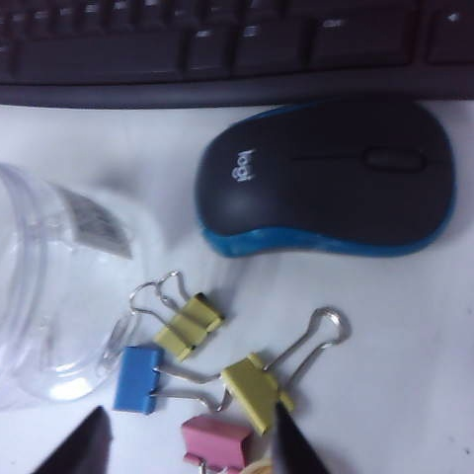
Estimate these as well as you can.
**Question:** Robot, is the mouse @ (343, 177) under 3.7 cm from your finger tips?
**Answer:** no

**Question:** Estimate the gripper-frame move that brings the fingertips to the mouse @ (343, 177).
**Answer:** right by 4.2 cm / up by 2.2 cm / forward by 7.3 cm

